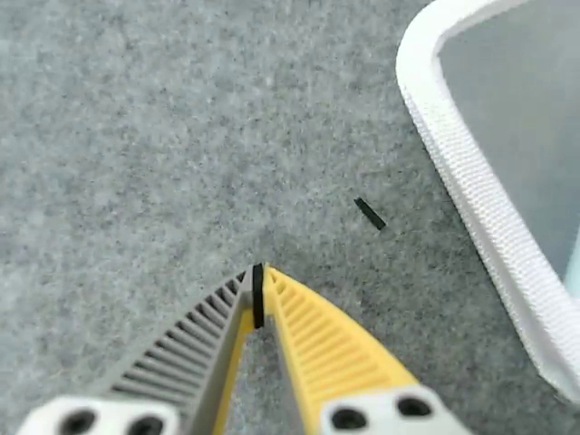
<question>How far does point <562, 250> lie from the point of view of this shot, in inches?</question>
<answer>Its depth is about 5.3 inches.</answer>
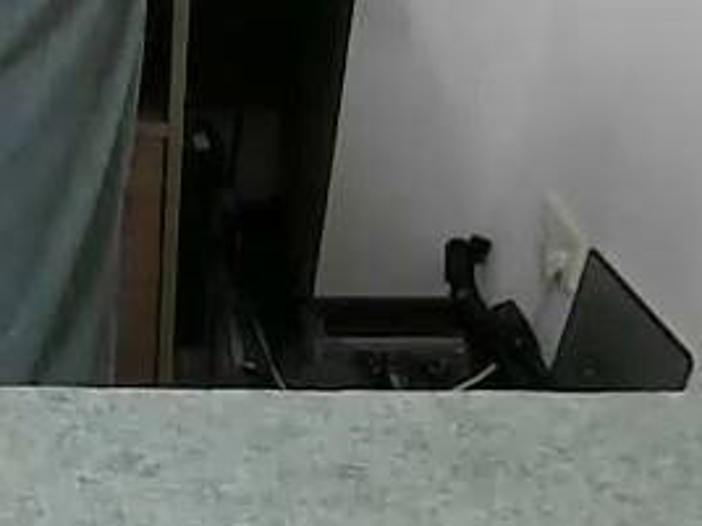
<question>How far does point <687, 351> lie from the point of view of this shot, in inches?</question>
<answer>Its depth is about 57.1 inches.</answer>
